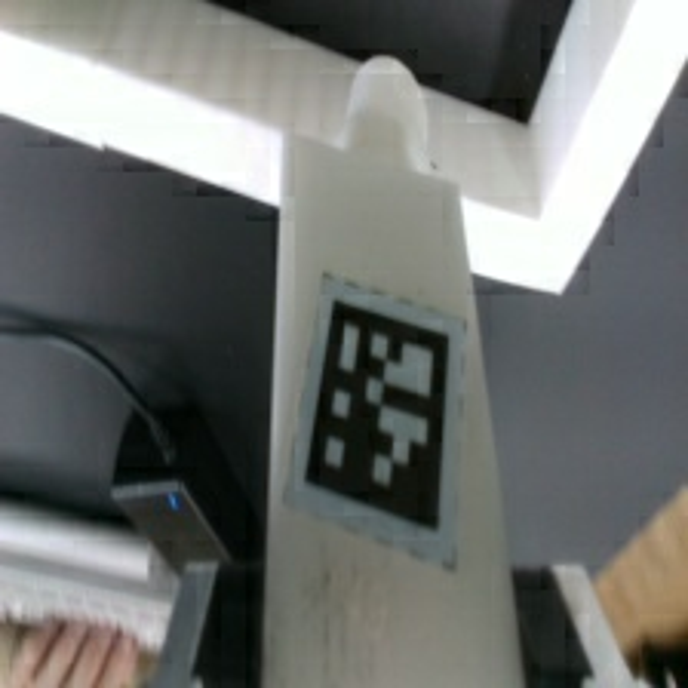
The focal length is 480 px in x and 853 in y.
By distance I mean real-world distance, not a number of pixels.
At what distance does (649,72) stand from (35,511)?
0.437 meters

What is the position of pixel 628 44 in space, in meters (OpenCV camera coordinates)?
(0.078, -0.046, 0.136)

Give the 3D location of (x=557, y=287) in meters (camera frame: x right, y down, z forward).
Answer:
(0.080, -0.011, 0.186)

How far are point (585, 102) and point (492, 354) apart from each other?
116mm

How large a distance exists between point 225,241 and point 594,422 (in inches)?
8.36

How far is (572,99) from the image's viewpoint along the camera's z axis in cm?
15.8

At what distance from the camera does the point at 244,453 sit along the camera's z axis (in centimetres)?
32.9

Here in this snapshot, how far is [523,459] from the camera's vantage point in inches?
12.02

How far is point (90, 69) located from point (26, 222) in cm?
11.2

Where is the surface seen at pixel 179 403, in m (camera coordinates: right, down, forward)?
(-0.106, 0.023, 0.304)

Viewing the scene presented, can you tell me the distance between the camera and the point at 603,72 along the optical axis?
142 millimetres

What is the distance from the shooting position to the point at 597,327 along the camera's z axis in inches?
9.46

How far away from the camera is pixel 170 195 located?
22.0 centimetres

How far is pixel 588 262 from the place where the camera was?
0.220 metres

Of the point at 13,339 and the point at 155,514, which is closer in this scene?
the point at 13,339

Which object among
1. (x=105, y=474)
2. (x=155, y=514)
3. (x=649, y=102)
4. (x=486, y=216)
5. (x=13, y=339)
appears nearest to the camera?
(x=649, y=102)

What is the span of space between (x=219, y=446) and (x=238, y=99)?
0.632 feet

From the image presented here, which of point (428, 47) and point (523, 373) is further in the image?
point (523, 373)

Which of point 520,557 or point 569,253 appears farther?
point 520,557

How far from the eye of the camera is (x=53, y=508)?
394mm

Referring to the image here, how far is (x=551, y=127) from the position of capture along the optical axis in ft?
0.557

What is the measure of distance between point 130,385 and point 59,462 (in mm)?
116

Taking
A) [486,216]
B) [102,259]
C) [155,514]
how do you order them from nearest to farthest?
[486,216], [102,259], [155,514]
